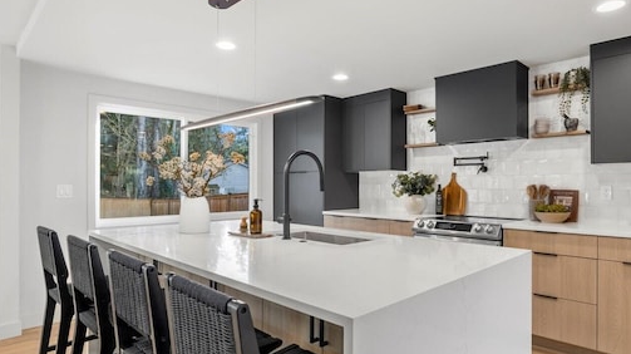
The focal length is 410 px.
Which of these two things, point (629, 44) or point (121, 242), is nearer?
point (121, 242)

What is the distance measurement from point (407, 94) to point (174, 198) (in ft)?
9.37

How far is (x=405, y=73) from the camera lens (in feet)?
12.5

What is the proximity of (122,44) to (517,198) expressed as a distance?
350cm

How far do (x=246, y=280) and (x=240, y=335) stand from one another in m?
0.40

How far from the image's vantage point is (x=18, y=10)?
9.16ft

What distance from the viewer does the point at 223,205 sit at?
510cm

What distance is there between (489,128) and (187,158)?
10.7ft

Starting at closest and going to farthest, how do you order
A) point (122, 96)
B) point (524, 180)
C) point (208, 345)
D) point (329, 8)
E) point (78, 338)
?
1. point (208, 345)
2. point (78, 338)
3. point (329, 8)
4. point (524, 180)
5. point (122, 96)

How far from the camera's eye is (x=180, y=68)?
12.4ft

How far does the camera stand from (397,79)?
13.3 feet

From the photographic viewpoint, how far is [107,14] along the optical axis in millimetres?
2630

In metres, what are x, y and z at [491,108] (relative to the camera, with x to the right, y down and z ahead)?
(1.52, -0.59, 3.49)

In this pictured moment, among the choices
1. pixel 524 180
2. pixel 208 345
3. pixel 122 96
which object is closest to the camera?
pixel 208 345

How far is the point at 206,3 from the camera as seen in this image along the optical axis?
2.42 metres

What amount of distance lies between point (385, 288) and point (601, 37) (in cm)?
272

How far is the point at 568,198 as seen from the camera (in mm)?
3255

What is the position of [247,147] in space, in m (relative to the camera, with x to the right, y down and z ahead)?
(-0.88, -0.38, 5.43)

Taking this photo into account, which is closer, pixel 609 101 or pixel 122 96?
pixel 609 101

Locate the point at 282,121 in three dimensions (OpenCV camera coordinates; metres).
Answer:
(-0.42, -0.73, 5.45)

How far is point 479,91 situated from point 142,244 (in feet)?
9.71

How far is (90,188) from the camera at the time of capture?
403cm

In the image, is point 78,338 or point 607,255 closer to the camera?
point 78,338
